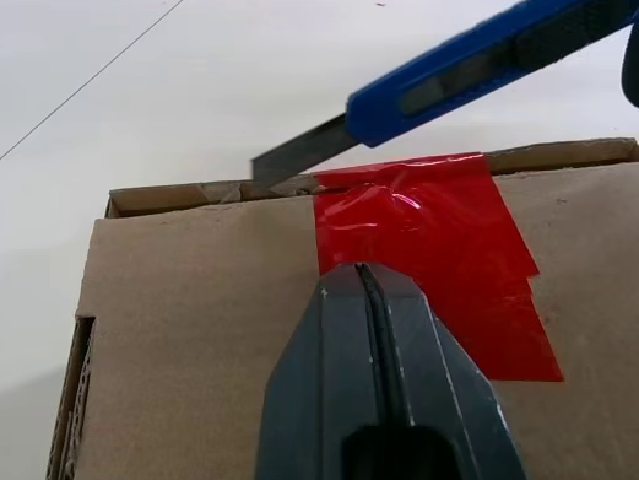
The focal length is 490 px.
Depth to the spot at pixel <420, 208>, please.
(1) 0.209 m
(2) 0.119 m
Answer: 2
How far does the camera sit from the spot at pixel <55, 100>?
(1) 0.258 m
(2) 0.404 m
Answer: 1
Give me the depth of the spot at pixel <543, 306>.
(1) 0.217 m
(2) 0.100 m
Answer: 2
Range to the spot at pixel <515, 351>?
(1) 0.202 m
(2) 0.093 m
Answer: 2
